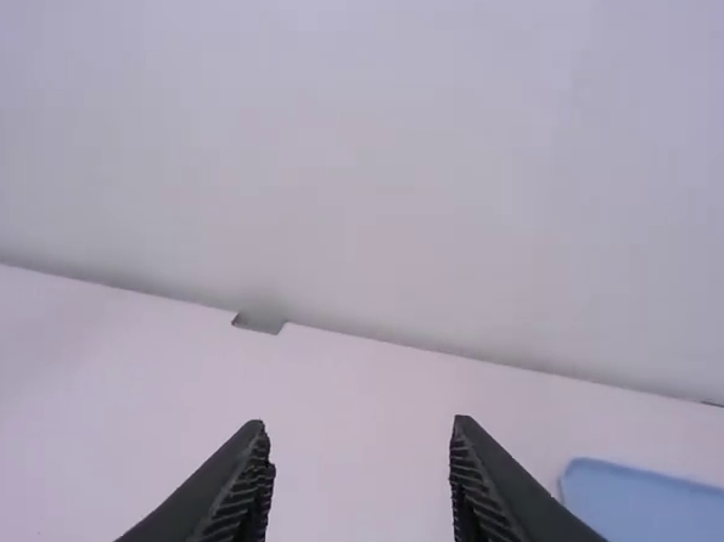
the point at <324, 131> depth from viewpoint: 540mm
deeper object, the point at <100, 181> vs the point at <498, 487>: the point at <100, 181>
closest to lens, the point at <46, 506> or the point at <84, 164>: the point at <46, 506>
